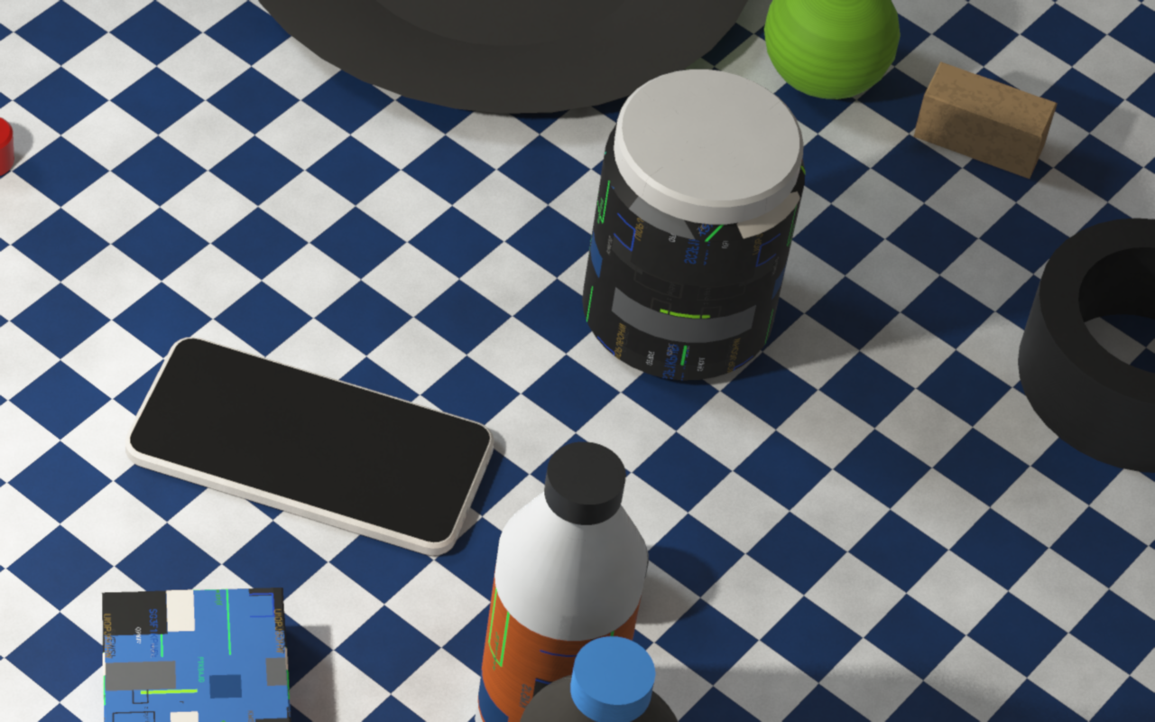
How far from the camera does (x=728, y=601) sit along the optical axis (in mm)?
1428

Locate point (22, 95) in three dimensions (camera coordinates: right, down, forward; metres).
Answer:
(-0.264, -0.126, 1.574)

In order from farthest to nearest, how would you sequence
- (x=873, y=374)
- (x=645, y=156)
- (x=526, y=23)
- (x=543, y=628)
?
(x=526, y=23) → (x=873, y=374) → (x=645, y=156) → (x=543, y=628)

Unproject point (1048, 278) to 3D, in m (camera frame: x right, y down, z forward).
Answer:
(0.214, -0.037, 1.501)

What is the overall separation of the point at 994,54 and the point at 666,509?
1.126 feet

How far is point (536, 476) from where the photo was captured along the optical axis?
146.0 cm

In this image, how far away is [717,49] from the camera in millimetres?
1641

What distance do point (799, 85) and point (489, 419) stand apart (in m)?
0.251

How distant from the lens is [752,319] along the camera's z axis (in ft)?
4.851

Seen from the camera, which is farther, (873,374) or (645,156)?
(873,374)

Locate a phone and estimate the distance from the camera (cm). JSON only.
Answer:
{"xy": [310, 445], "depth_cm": 144.8}

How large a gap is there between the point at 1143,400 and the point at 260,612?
0.402 m

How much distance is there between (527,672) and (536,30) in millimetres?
434

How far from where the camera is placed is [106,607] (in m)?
1.358

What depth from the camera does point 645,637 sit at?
4.630 feet

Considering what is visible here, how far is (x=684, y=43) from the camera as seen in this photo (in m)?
1.621

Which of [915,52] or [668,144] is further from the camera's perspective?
[915,52]

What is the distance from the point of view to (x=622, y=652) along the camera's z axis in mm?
1214

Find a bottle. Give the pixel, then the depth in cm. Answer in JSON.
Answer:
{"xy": [560, 579], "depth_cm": 126.3}
